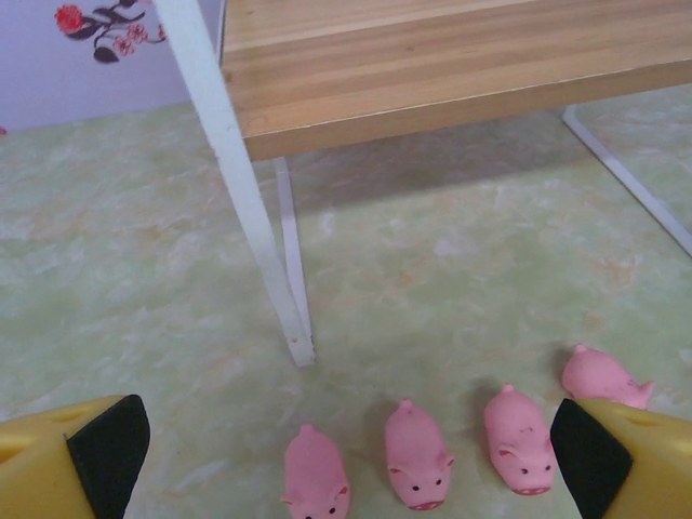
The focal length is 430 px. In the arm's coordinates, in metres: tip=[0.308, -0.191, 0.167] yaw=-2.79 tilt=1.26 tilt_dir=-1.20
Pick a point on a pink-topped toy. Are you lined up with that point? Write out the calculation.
Pink-topped toy: at (318, 489)
Where the gripper would land if it went straight down: below the picture
Error right in the picture ≈ -0.024 m
Error up in the picture ≈ 0.013 m
Picture right, in the arm's axes = (cos(yaw), sin(yaw)) = (cos(-2.79), sin(-2.79)) = (-0.939, -0.344)
Picture up, in the arm's axes = (-sin(yaw), cos(yaw)) = (0.344, -0.939)
Move = error right · picture right + error up · picture up = -0.024 · (-0.939, -0.344) + 0.013 · (0.344, -0.939) = (0.027, -0.004) m
Goal = tip + move = (0.308, -0.191) + (0.027, -0.004) = (0.335, -0.195) m
Length of the move = √(0.027² + (-0.004)²) = 0.027 m
Lined up (within 0.02 m)? 0.027 ≥ 0.02, so no
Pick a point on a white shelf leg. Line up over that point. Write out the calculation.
White shelf leg: at (198, 78)
Where the gripper would land if it went straight down: below the picture
Error right in the picture ≈ -0.046 m
Error up in the picture ≈ 0.086 m
Picture right, in the arm's axes = (cos(yaw), sin(yaw)) = (cos(-2.79), sin(-2.79)) = (-0.939, -0.344)
Picture up, in the arm's axes = (-sin(yaw), cos(yaw)) = (0.344, -0.939)
Move = error right · picture right + error up · picture up = -0.046 · (-0.939, -0.344) + 0.086 · (0.344, -0.939) = (0.073, -0.065) m
Goal = tip + move = (0.308, -0.191) + (0.073, -0.065) = (0.381, -0.256) m
Length of the move = √(0.073² + (-0.065)²) = 0.098 m
Lined up before the move (within 0.02 m)? 0.098 ≥ 0.02, so no
